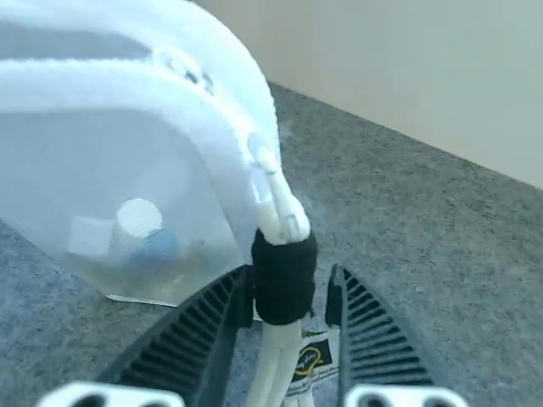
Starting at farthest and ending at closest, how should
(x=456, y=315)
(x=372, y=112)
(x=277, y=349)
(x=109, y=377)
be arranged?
(x=372, y=112) → (x=456, y=315) → (x=277, y=349) → (x=109, y=377)

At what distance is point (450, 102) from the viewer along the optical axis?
0.375 metres

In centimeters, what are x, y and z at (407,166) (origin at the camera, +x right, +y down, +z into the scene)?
(12.6, -3.7, 38.3)

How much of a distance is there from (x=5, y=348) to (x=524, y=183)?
1.396 feet

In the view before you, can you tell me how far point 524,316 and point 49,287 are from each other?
31.5cm

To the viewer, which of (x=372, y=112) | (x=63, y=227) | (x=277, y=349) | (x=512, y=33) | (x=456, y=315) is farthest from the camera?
(x=372, y=112)

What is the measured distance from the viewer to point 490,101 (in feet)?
1.142

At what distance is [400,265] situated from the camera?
0.282 meters

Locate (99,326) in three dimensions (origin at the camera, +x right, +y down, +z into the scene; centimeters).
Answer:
(-11.2, 7.5, 23.7)

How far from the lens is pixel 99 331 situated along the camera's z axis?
9.20 inches

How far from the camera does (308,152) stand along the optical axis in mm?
400

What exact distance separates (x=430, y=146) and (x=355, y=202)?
0.134 meters

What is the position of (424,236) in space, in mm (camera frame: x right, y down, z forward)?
(114, 26, 305)

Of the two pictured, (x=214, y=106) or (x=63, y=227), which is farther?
(x=63, y=227)

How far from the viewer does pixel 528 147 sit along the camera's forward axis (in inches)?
13.59

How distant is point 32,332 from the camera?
0.765ft

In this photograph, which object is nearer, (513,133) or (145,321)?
(145,321)

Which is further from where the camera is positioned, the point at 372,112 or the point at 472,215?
the point at 372,112

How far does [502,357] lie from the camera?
0.226 m

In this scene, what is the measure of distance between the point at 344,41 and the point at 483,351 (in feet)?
1.101

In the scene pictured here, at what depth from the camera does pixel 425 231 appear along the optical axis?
1.019 ft

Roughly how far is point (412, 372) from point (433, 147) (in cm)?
36.8

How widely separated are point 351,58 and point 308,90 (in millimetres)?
83
